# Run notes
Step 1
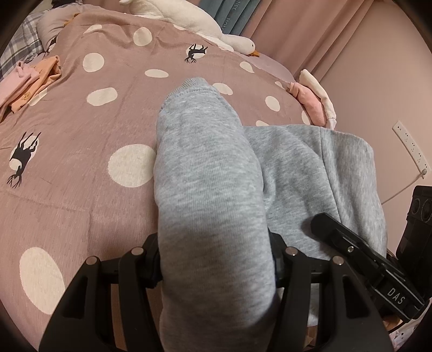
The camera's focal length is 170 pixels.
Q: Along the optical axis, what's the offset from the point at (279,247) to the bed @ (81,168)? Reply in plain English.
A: From the camera, the bed @ (81,168) is more distant than the point at (279,247) by 2.9 in.
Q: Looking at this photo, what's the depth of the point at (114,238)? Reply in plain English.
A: The point at (114,238) lies at roughly 5.2 in from the camera.
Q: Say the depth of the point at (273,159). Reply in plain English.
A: The camera sees the point at (273,159) at a depth of 5.7 in.
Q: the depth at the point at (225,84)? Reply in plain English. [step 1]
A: The z-distance from the camera to the point at (225,84) is 18.4 in.
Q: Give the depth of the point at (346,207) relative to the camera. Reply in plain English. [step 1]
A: The estimated depth of the point at (346,207) from the camera is 4.6 in.
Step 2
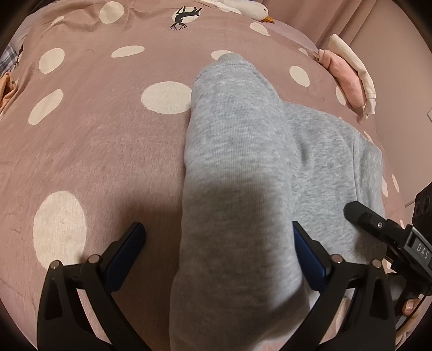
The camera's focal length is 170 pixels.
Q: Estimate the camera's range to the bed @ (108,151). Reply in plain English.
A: The camera sees the bed @ (108,151) at a depth of 4.9 in.
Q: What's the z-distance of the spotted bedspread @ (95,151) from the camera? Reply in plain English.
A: The camera's distance to the spotted bedspread @ (95,151) comes out to 4.7 in.
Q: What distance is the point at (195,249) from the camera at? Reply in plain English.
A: The distance from the camera to the point at (195,249) is 2.8 in.
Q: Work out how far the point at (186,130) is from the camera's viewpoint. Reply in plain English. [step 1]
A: Measured from the camera, the point at (186,130) is 4.0 in away.
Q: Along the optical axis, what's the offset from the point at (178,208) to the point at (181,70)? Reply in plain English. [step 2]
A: The difference in camera distance, the point at (181,70) minus the point at (178,208), is 3.8 in.
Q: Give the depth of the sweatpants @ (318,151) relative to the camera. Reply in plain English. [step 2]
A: From where the picture was taken, the sweatpants @ (318,151) are about 5.1 in away.
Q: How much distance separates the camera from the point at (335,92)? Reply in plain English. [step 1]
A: Looking through the camera, the point at (335,92) is about 41.4 in away.
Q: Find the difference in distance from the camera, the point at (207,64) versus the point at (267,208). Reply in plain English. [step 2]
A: Taking the point at (267,208) as the reference, the point at (207,64) is farther away by 7.1 in.
